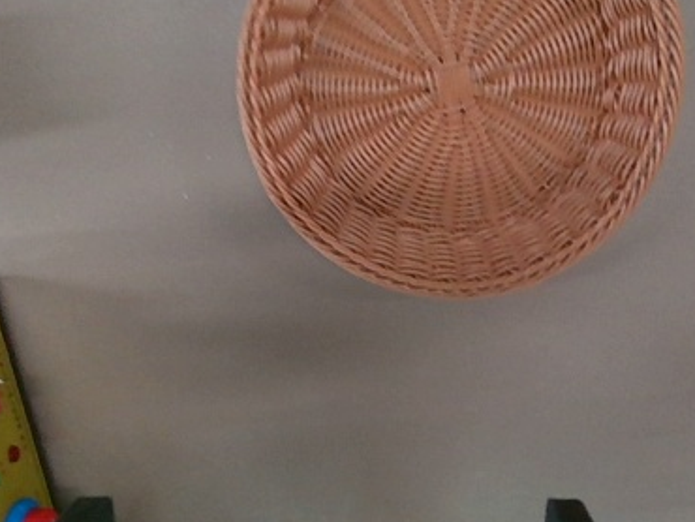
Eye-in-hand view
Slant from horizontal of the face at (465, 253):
54 degrees
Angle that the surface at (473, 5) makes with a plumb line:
89 degrees
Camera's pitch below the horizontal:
71 degrees
